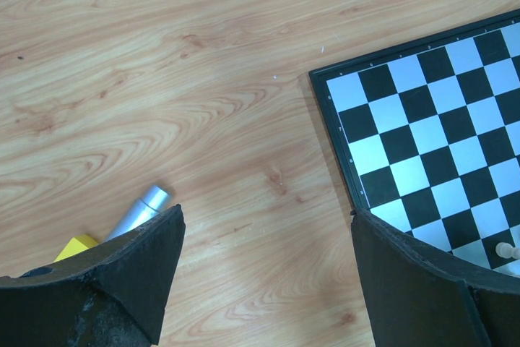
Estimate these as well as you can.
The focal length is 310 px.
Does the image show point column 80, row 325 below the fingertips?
Yes.

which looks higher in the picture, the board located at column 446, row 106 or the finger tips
In the picture, the board located at column 446, row 106 appears higher than the finger tips.

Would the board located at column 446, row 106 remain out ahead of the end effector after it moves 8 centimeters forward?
yes

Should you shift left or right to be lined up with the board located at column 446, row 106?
That's right.

